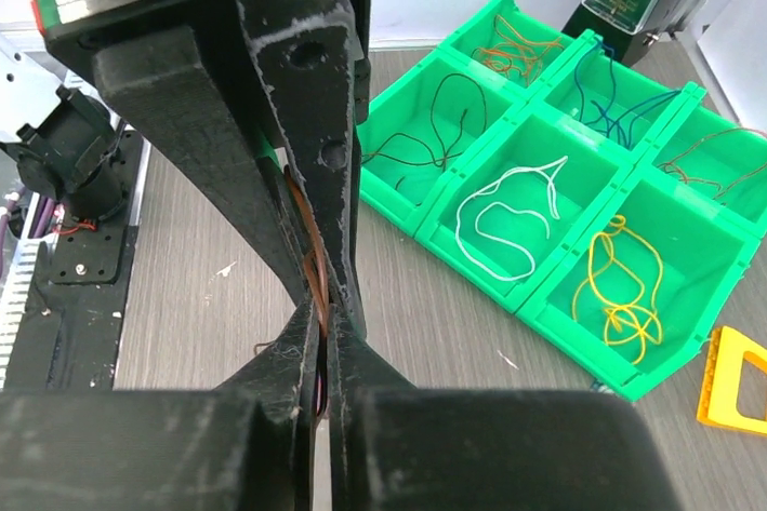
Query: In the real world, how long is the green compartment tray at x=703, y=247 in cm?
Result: My estimate is 19 cm.
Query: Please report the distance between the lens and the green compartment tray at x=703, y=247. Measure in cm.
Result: It's 44 cm away.
